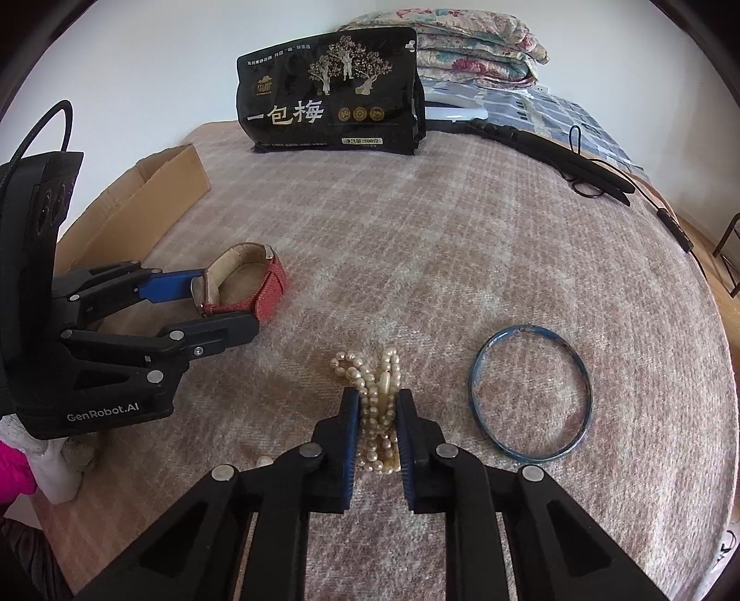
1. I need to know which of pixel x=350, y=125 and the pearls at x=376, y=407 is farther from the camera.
Of pixel x=350, y=125 and the pearls at x=376, y=407, the more remote from the camera is pixel x=350, y=125.
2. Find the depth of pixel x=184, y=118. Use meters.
The estimated depth of pixel x=184, y=118 from the camera is 0.432 m.
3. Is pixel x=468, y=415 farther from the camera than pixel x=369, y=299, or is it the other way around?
From the camera's viewpoint, the farther of pixel x=468, y=415 and pixel x=369, y=299 is pixel x=369, y=299.
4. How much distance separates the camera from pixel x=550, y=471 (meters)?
From the viewpoint of this photo, pixel x=550, y=471 is 0.096 m away.
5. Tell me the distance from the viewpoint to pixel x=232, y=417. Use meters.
Looking through the camera, pixel x=232, y=417 is about 0.124 m away.
